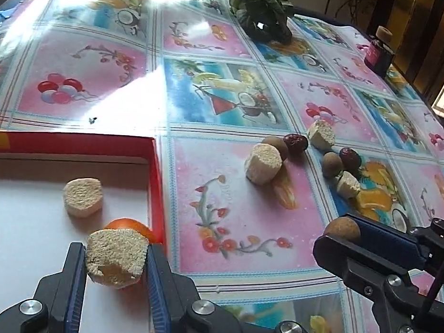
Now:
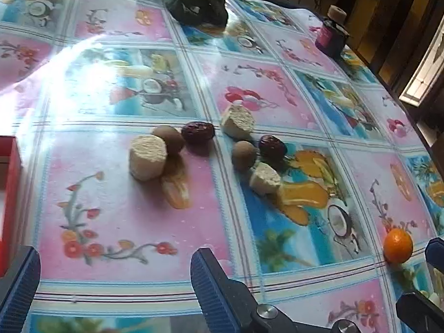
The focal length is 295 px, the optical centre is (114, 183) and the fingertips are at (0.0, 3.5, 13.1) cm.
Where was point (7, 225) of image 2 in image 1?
[158, 223]
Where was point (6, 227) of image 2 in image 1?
[157, 225]
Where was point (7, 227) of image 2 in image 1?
[158, 224]
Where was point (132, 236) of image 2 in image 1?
[257, 233]
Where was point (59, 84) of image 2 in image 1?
[163, 92]
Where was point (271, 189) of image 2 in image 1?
[354, 194]
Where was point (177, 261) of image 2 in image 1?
[293, 253]
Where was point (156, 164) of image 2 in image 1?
[274, 169]
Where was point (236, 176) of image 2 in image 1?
[325, 183]
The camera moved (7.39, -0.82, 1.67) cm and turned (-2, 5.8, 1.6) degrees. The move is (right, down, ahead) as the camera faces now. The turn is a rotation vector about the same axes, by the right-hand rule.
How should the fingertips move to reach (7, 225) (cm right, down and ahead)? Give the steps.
In image 1: (158, 223)
Lens distortion: small
With the camera's turn undone = (158, 223) rotated by (2, -5.8, -1.6) degrees = (129, 211)
Shift in x = 129 − 7 = 122 px
Pixels from centre = 129 − 114 = 15 px
Depth = (focal length × move right − pixels from centre × move ahead) ÷ shift = (295 × 7.39 − 15 × 1.67) ÷ 122 = (2180.05 − 25.05) ÷ 122 = 2155 ÷ 122 = 17.7 cm
Right of the camera ≈ -6.8 cm
Down from the camera ≈ 2.7 cm
Offset = (right, down, depth) − fingertips = (-6.8, 2.7, 17.7) − (0.0, 3.5, 13.1) = (-6.8, -0.8, 4.6) cm
Between the fingers? no
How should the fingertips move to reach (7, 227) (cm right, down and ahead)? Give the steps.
In image 1: (158, 224)
Lens distortion: small
With the camera's turn undone = (158, 224) rotated by (2, -5.8, -1.6) degrees = (129, 212)
Shift in x = 129 − 7 = 122 px
Pixels from centre = 129 − 114 = 15 px
Depth = (focal length × move right − pixels from centre × move ahead) ÷ shift = (295 × 7.39 − 15 × 1.67) ÷ 122 = (2180.05 − 25.05) ÷ 122 = 2155 ÷ 122 = 17.7 cm
Right of the camera ≈ -6.8 cm
Down from the camera ≈ 2.8 cm
Offset = (right, down, depth) − fingertips = (-6.8, 2.8, 17.7) − (0.0, 3.5, 13.1) = (-6.8, -0.7, 4.6) cm
Between the fingers? no
